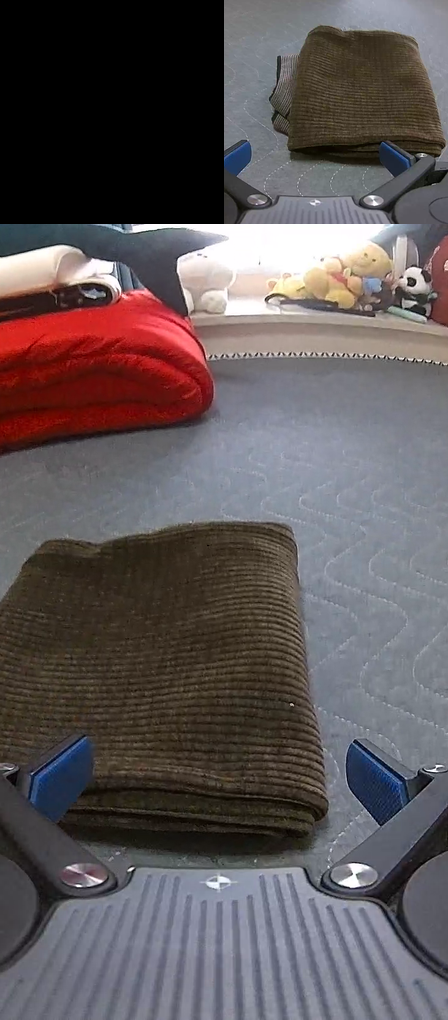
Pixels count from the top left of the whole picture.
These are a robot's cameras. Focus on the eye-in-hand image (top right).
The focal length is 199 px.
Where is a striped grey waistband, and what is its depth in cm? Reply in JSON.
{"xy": [284, 87], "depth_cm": 30.0}
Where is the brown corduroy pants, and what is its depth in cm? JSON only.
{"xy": [362, 90], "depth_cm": 31.7}
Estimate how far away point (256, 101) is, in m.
0.31
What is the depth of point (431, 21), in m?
0.60
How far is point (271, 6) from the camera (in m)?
0.55
